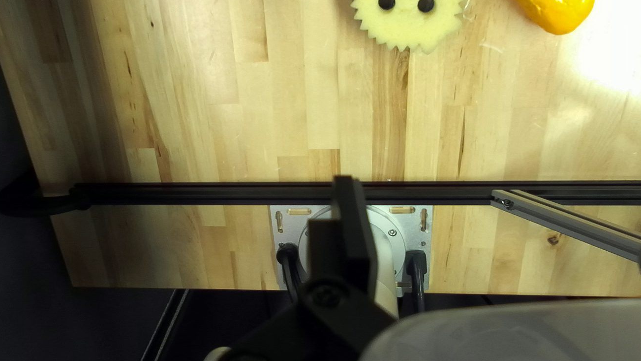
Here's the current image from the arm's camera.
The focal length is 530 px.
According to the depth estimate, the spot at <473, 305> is 0.677 m from the camera.
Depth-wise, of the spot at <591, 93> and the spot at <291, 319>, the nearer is the spot at <291, 319>.
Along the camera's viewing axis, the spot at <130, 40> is 0.539 m out.
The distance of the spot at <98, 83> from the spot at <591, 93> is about 0.509 m.
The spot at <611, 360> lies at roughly 0.072 m from the camera.
